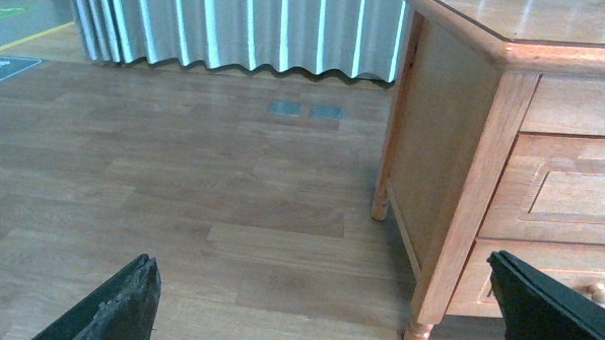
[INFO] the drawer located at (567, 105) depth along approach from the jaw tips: 309 mm.
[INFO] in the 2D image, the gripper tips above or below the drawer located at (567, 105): Below.
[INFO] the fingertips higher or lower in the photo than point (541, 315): Higher.
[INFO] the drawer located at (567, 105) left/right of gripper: Right.
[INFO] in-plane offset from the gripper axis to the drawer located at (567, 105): 277 mm right; 60 mm down.
